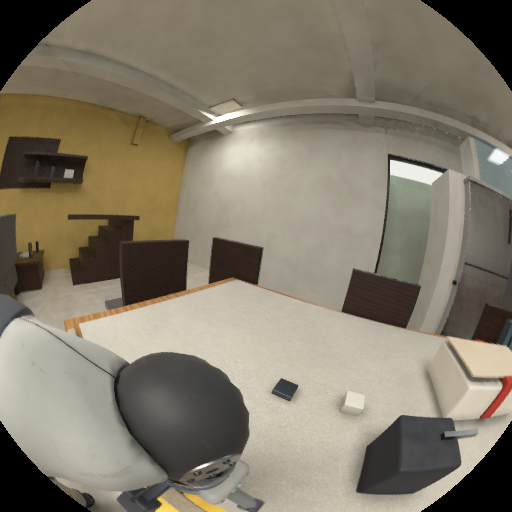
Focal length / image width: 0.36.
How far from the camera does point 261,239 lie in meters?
3.08

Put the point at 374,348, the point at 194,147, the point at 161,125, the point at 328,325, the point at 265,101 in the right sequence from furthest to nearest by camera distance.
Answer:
the point at 194,147 > the point at 161,125 > the point at 265,101 > the point at 328,325 > the point at 374,348

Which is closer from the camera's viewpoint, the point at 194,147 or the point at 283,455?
the point at 283,455

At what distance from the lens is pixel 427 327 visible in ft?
3.44

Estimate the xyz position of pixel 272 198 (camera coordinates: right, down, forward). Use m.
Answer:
(0.272, -0.948, 2.915)

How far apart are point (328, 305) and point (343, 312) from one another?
73.85 inches

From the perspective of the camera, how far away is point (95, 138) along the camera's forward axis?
1969mm

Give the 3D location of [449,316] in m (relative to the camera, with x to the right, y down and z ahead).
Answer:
(1.643, 0.514, 0.864)

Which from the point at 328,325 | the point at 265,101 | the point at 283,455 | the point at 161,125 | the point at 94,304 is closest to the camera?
the point at 283,455

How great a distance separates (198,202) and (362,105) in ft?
11.74

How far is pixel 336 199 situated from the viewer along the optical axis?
239.8 centimetres

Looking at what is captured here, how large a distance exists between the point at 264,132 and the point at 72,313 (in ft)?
13.03

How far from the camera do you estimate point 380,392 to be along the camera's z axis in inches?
12.57

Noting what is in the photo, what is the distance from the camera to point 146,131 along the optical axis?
9.315 ft

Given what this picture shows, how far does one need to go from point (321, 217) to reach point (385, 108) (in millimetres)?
1868

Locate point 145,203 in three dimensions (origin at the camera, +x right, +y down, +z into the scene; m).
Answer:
(-2.438, -1.158, 3.428)

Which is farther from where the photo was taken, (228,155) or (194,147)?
(194,147)

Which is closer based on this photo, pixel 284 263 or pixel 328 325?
pixel 328 325

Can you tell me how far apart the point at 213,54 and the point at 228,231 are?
2.98m

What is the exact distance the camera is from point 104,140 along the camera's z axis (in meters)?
2.15

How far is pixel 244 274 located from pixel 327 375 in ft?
2.77

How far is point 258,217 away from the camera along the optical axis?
3.08 m

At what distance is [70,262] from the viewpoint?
199.5 cm
